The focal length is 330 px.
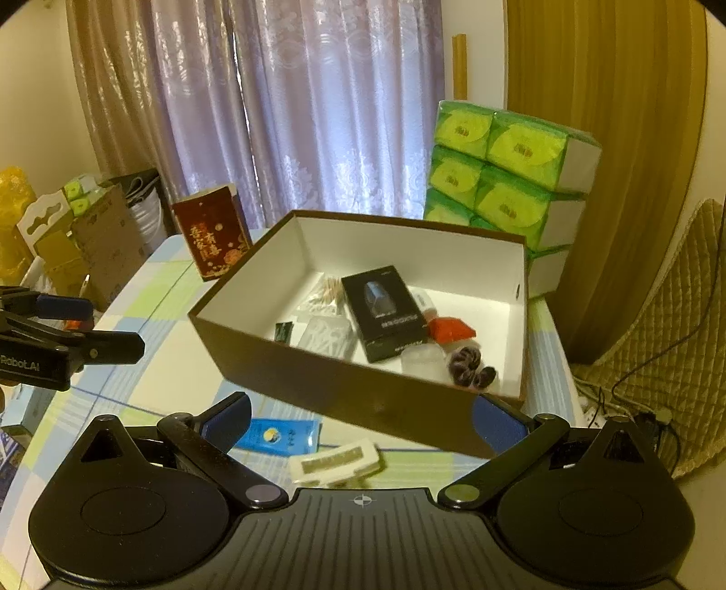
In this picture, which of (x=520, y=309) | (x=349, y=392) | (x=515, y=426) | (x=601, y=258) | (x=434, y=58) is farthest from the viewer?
(x=434, y=58)

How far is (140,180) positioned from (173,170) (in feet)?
0.607

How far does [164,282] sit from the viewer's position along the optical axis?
59.9 cm

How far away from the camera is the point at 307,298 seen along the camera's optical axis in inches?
19.51

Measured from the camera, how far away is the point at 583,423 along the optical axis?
1.050ft

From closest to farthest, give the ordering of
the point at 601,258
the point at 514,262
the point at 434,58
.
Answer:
the point at 514,262
the point at 601,258
the point at 434,58

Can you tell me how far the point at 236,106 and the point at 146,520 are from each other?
5.066ft

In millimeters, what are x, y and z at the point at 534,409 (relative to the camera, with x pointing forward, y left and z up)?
(347, -199, -110)

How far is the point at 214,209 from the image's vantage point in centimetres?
48.6

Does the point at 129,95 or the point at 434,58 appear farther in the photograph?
the point at 129,95

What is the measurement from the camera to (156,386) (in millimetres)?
414

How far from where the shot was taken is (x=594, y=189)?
0.543 meters

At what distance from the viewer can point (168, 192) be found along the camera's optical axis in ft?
4.683

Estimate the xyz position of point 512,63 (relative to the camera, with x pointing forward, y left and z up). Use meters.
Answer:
(0.411, -0.250, 0.418)

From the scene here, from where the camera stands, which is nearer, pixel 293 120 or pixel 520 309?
pixel 520 309

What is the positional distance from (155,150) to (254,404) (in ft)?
5.099

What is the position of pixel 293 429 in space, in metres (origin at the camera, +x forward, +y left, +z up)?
(0.353, 0.076, -0.126)

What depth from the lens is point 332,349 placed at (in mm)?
415

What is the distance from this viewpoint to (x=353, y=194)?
149.1cm

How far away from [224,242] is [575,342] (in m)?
0.913

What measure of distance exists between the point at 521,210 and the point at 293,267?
1.155 ft

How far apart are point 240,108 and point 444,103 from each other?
1.103 m

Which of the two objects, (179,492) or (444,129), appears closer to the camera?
(179,492)
